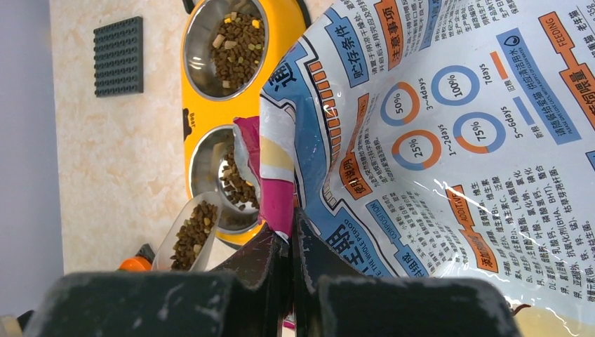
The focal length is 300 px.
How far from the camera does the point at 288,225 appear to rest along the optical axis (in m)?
0.112

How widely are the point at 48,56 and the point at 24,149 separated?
224mm

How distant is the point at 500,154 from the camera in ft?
0.672

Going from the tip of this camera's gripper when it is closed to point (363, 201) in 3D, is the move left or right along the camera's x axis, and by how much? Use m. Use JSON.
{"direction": "right", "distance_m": 0.047}

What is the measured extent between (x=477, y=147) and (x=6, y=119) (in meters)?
0.861

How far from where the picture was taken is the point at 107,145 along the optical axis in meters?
0.580

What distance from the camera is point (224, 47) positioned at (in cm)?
41.7

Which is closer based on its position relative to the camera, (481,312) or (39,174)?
(481,312)

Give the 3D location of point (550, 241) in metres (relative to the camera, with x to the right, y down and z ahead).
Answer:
(0.154, 0.044, 0.183)

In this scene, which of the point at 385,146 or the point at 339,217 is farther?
the point at 385,146

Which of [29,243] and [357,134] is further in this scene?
[29,243]

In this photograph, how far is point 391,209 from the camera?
202 mm

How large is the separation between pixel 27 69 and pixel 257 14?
62.0cm

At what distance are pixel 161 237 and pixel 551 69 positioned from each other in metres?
0.545

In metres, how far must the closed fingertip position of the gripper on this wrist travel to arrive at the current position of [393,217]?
0.086

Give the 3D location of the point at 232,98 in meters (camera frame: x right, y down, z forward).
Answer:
(-0.081, -0.089, 0.376)

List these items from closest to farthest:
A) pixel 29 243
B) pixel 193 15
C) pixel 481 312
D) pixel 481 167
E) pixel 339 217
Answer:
pixel 481 312 < pixel 339 217 < pixel 481 167 < pixel 193 15 < pixel 29 243

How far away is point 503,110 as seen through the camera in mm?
206

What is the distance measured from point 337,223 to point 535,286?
0.410 ft

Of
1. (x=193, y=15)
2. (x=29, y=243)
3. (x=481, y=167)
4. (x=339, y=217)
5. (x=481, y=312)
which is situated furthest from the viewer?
(x=29, y=243)

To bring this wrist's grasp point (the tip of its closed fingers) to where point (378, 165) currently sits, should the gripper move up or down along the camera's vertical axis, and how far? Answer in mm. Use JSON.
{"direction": "up", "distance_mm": 24}

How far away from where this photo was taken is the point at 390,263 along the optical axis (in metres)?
0.190

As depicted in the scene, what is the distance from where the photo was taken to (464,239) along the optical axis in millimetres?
200

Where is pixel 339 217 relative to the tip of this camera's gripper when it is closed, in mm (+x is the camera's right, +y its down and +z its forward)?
(29, 8, 36)

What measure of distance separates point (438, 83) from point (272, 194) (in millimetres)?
159

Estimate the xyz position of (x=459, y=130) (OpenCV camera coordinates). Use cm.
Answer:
(11.2, -2.8, 21.0)

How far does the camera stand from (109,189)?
58.3 cm
